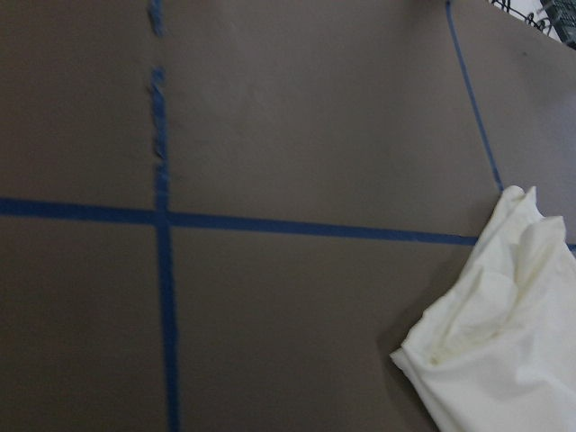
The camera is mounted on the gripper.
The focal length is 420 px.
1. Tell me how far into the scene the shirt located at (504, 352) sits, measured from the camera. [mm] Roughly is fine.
363 mm
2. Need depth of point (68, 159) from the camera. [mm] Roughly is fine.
293 mm
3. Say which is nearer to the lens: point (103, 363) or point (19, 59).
point (103, 363)
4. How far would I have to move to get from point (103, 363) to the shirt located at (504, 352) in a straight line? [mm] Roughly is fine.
320 mm
